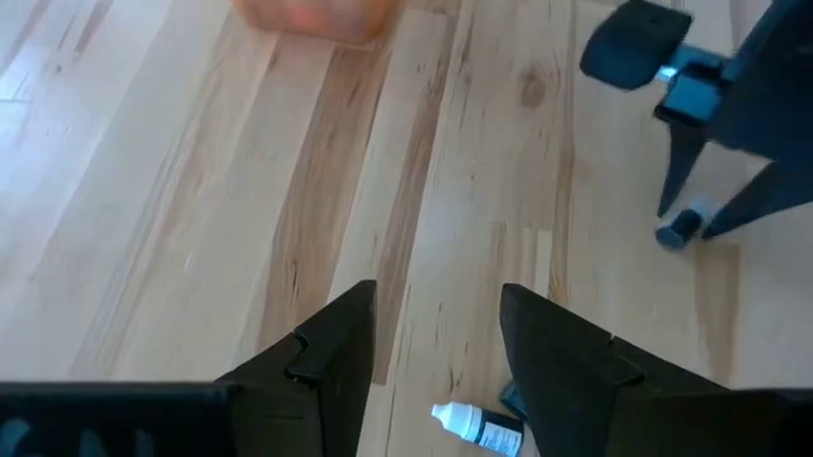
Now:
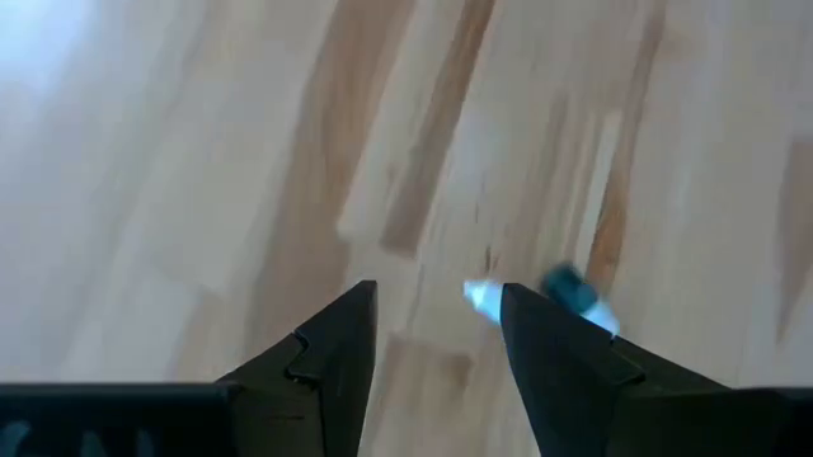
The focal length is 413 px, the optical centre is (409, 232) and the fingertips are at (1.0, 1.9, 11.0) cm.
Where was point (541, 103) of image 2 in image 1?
[482, 226]
